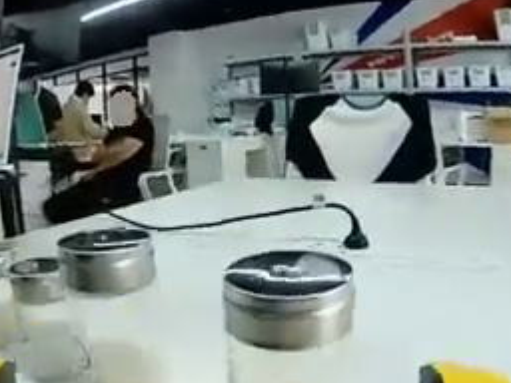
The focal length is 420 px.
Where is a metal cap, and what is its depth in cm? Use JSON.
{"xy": [290, 300], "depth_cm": 14.7}
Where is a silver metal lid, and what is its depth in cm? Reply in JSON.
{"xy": [36, 276], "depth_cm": 26.1}
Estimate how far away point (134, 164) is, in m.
2.383
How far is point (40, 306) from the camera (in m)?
0.261
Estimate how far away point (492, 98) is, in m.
3.917
